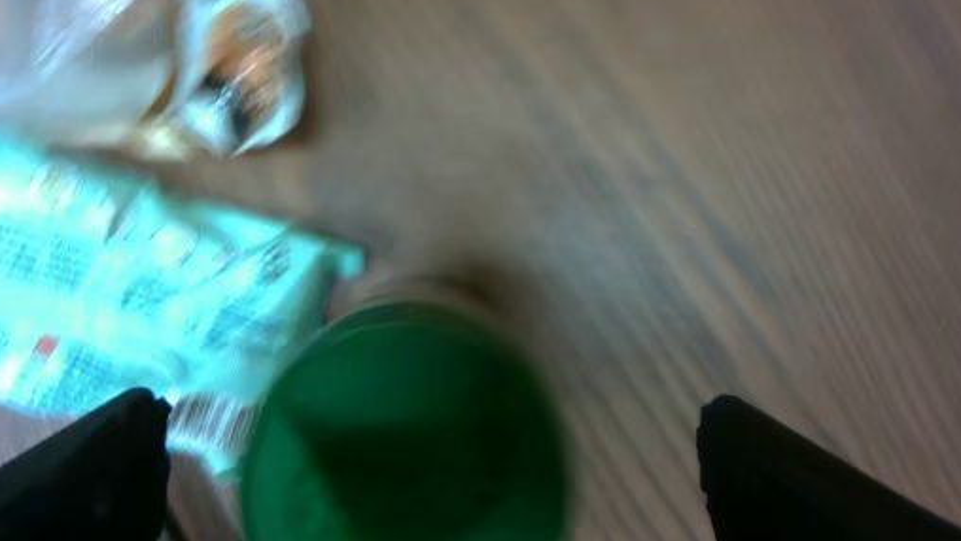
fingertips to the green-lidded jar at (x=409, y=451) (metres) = 0.025
